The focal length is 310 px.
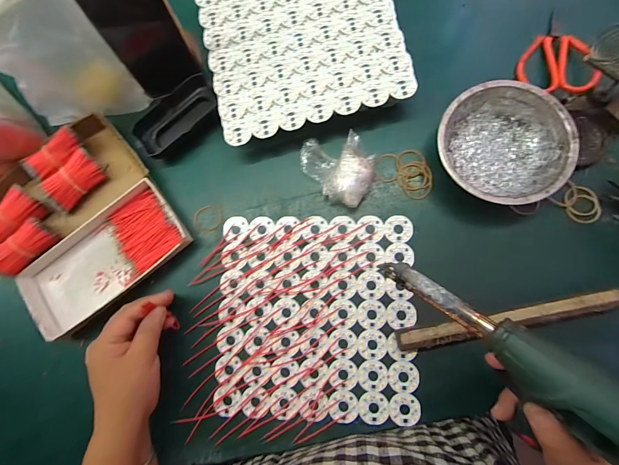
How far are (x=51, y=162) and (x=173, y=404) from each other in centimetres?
30.9

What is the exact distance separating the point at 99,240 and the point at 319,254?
0.265 meters

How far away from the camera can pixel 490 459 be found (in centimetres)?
26.9

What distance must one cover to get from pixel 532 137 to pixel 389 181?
0.156m

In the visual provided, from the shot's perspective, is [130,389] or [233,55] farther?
[233,55]

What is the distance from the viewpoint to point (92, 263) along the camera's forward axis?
1.225 ft

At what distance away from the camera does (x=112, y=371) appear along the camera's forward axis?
287mm

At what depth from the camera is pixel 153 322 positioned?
31.2 centimetres

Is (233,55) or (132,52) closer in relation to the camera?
(233,55)

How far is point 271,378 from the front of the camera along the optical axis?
0.333 meters

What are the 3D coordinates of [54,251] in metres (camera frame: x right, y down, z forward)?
(-0.301, 0.023, 0.371)

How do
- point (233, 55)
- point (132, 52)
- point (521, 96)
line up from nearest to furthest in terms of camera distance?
point (521, 96)
point (233, 55)
point (132, 52)

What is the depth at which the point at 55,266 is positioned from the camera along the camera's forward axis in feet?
1.235

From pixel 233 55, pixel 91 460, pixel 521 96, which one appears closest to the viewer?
pixel 91 460

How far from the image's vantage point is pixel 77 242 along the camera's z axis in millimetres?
378

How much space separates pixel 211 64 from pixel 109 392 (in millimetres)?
353

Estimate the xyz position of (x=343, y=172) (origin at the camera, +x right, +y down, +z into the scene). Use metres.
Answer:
(0.036, -0.064, 0.334)

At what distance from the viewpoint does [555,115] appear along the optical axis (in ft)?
1.031

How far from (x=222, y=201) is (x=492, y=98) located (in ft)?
1.048

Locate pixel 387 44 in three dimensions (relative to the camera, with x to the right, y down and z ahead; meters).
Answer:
(0.086, -0.206, 0.344)

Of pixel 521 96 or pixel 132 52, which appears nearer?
pixel 521 96

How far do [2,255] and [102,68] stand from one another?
0.757 feet

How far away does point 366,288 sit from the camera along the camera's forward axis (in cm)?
34.0
